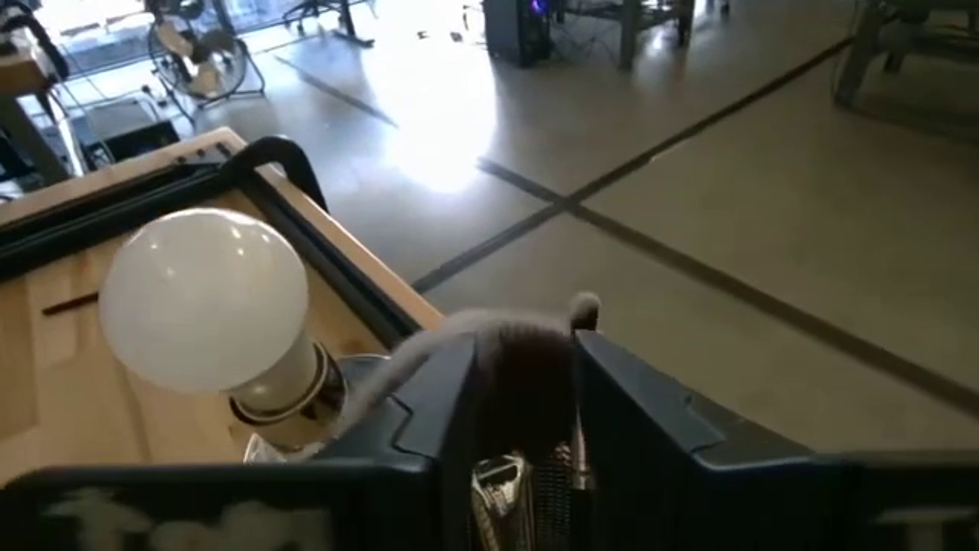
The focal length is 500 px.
Prompt: Tell me the along-axis distance from the gripper's tips to the fluffy-headed brush located at x=513, y=360. (in millimeters) Digits only.
Response: 9

Prompt: How much left-right adjustment before the fingers are lined up with the fluffy-headed brush located at x=513, y=360 (millimeters)? Digits only. Use signs: + is left.
Response: 4

Prompt: As viewed from the wrist camera, by how much is the fluffy-headed brush located at x=513, y=360 above or below the gripper's line (millimeters)? Digits only. Positive means up.
Response: -6

